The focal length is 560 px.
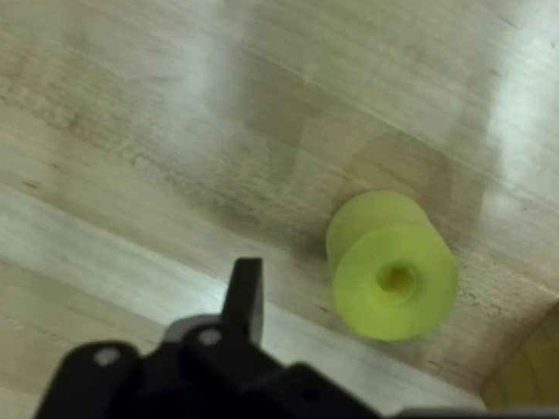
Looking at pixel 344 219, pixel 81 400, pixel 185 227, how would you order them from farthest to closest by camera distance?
pixel 185 227 → pixel 344 219 → pixel 81 400

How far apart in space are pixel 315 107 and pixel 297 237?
4.6 centimetres

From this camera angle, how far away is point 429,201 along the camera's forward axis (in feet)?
0.639

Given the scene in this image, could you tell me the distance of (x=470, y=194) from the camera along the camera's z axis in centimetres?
19.3

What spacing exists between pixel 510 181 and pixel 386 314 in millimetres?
69

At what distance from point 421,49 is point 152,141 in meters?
0.093

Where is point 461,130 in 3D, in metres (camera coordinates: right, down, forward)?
(0.061, -0.027, 0.186)

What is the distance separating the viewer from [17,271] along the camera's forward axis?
0.208 m

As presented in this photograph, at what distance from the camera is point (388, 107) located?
185 mm

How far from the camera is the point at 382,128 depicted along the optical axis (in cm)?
18.7

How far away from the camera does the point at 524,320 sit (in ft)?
0.681

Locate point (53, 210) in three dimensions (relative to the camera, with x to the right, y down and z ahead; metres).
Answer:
(-0.078, 0.000, 0.200)

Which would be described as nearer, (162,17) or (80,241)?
(162,17)

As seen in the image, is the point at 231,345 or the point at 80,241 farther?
the point at 80,241

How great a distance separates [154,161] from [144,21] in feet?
0.146

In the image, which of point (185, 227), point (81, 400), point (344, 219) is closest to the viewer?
point (81, 400)

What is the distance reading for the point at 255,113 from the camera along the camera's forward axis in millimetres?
187

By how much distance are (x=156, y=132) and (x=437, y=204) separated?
0.099 metres

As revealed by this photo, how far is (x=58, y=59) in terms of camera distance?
18.4 cm

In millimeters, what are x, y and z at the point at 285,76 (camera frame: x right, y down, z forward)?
(2, -43, 183)

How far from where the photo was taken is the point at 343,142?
0.189 m

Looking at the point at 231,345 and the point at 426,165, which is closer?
the point at 231,345

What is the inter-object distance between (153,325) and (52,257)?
0.143 ft
